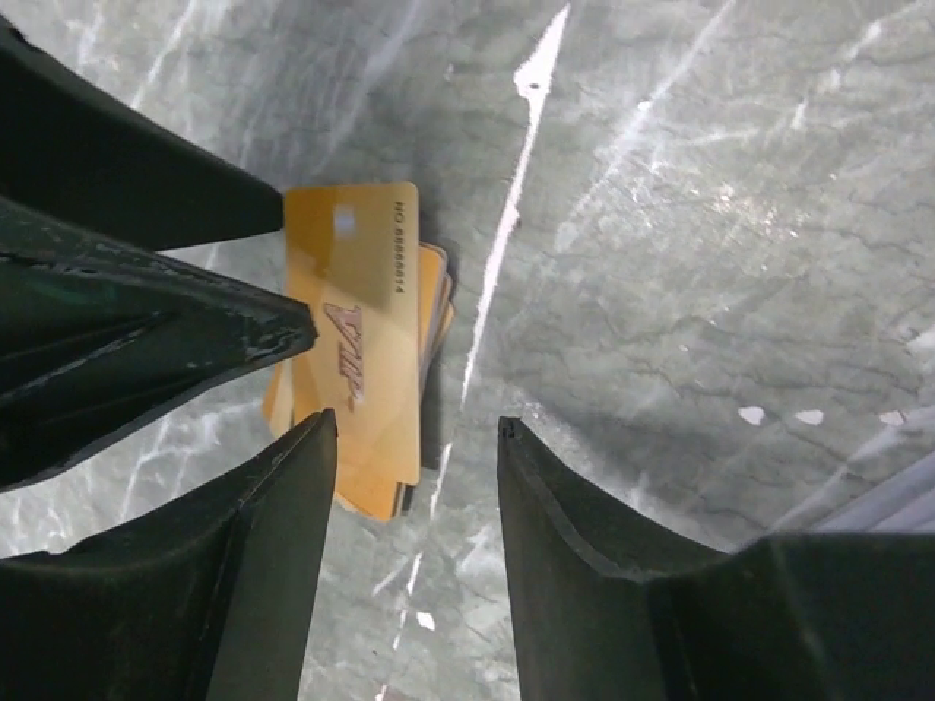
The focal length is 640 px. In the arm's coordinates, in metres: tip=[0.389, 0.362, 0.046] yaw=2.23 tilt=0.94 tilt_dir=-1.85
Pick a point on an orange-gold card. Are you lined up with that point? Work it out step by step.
Orange-gold card: at (351, 222)
Where the gripper would land if it went straight down: (490, 402)
Error right in the picture ≈ -0.042 m
Error up in the picture ≈ 0.048 m
Picture right, in the arm's axes = (cos(yaw), sin(yaw)) = (cos(2.23), sin(2.23)) = (-0.612, 0.790)
Picture up, in the arm's axes = (-sin(yaw), cos(yaw)) = (-0.790, -0.612)
Move = error right · picture right + error up · picture up = -0.042 · (-0.612, 0.790) + 0.048 · (-0.790, -0.612) = (-0.012, -0.063) m
New position = tip + move = (0.389, 0.362) + (-0.012, -0.063) = (0.377, 0.299) m
Length of the move = √((-0.012)² + (-0.063)²) = 0.064 m
Lined up (within 0.02 m)? 0.064 ≥ 0.02, so no
